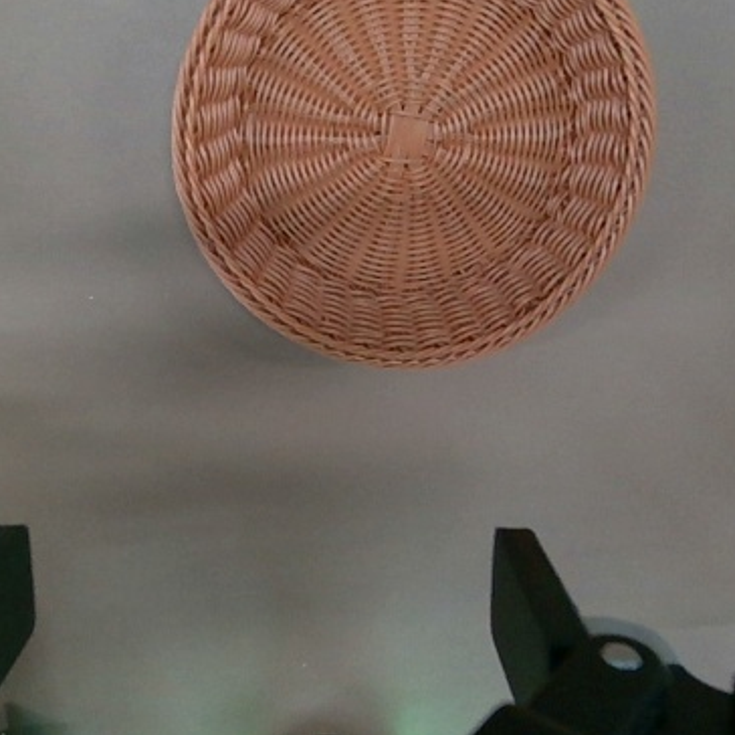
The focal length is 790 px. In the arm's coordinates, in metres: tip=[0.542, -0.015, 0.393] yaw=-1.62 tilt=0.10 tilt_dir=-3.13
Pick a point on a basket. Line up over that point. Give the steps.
Basket: pixel (414, 122)
Spot straight below the gripper: (301, 221)
Offset right in the image ≈ 0.076 m
Offset up in the image ≈ 0.065 m
Image right, in the arm's axes = (cos(yaw), sin(yaw)) = (cos(-1.62), sin(-1.62)) = (-0.049, -0.999)
Image up, in the arm's axes = (-sin(yaw), cos(yaw)) = (0.999, -0.049)
Move = offset right · image right + offset up · image up = 0.076 · (-0.049, -0.999) + 0.065 · (0.999, -0.049) = (0.061, -0.079) m
New position = tip + move = (0.542, -0.015) + (0.061, -0.079) = (0.603, -0.094) m
Length of the move = √(0.061² + (-0.079)²) = 0.100 m
Lined up before the move (within 0.02 m)? 0.100 ≥ 0.02, so no
